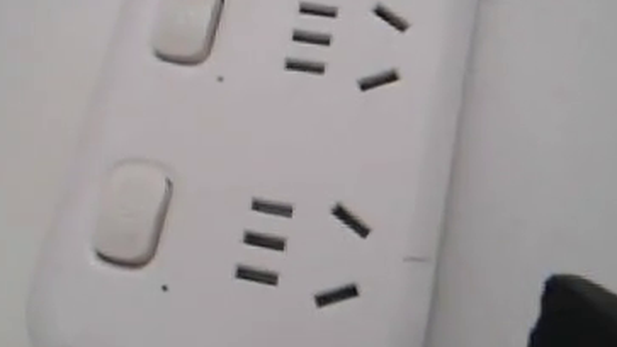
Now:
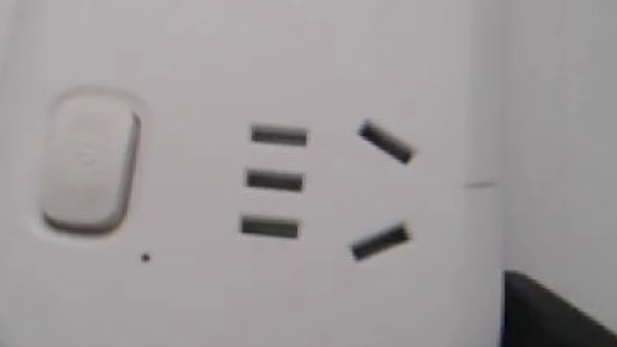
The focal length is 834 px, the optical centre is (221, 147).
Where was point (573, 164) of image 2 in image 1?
[561, 235]
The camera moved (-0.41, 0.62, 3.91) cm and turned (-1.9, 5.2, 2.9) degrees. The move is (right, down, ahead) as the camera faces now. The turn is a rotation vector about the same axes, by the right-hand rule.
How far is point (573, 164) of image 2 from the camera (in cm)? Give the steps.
Match in image 1: (561, 235)
Lens distortion: small
Without the rotation = (561, 235) rotated by (1.9, -5.2, -2.9) degrees = (478, 190)
Shift in x = 478 - 573 = -95 px
Pixels from centre = 478 - 221 = 257 px
Depth = (focal length * move right - pixels from centre * move ahead) / shift = (834 * (-0.41) - 257 * 3.91) / (-95) = (-341.94 - 1004.87) / (-95) = -1346.81 / (-95) = 14.2 cm
